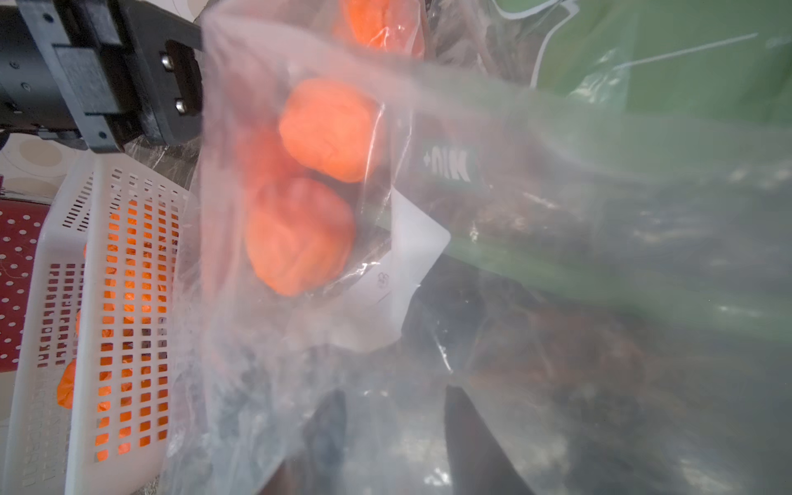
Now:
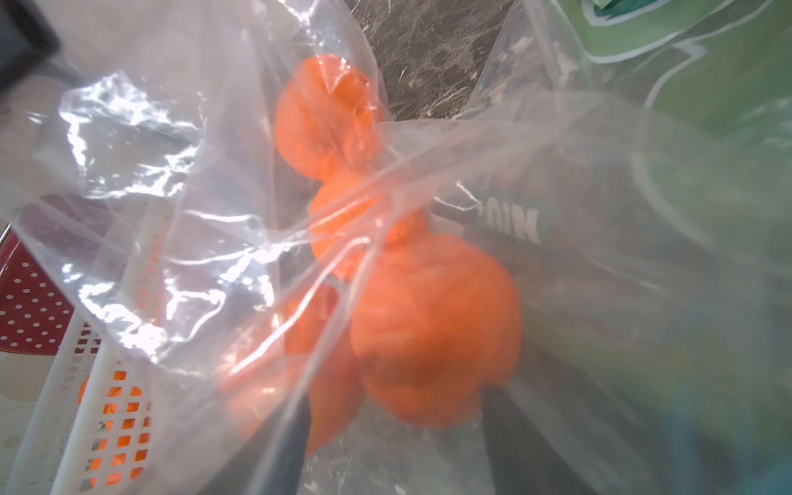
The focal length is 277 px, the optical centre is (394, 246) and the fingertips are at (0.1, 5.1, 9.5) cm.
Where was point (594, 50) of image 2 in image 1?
[505, 6]
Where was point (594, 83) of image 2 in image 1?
[506, 37]
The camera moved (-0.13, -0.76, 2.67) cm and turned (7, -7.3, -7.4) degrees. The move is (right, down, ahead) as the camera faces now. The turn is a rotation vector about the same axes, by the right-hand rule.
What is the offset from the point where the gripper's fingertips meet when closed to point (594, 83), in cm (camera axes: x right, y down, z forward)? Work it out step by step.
Match in image 1: (506, 37)
Lens distortion: small
Without the rotation = (506, 37) rotated by (-7, 7.3, 7.4) degrees = (563, 92)
Parallax in x = 563 − 594 = -31 px
Pixels from centre = 563 − 394 = 169 px
Depth = (focal length × move right − pixels from centre × move ahead) / parallax = (277 × (-0.13) − 169 × 2.67) / (-31) = (-36.01 − 451.23) / (-31) = -487.24 / (-31) = 15.7 cm
Right of the camera ≈ 11.4 cm
Down from the camera ≈ -8.6 cm
Offset = (right, down, depth) − fingertips = (11.4, -8.6, 15.7) − (0.1, 5.1, 9.5) = (11.3, -13.7, 6.2) cm
Between the fingers? no
